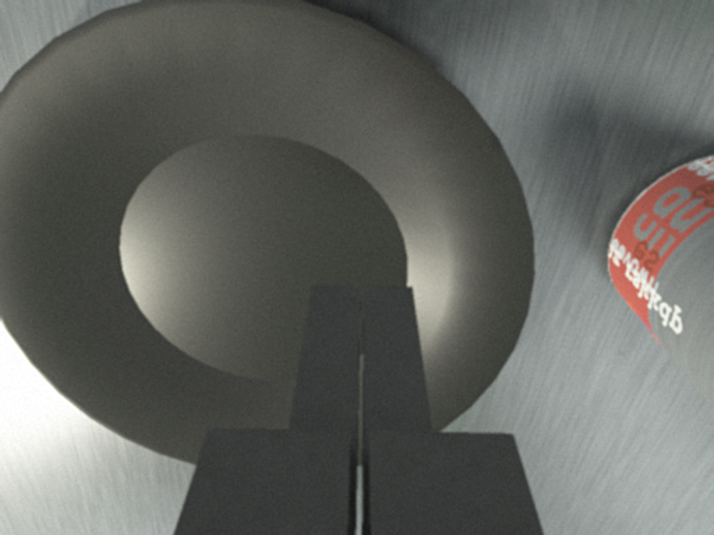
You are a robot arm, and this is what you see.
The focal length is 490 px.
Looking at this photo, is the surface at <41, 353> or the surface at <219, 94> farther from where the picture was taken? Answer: the surface at <41, 353>
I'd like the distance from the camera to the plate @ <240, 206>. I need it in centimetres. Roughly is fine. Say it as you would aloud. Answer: seventeen centimetres
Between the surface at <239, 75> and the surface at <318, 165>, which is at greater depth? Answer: the surface at <318, 165>
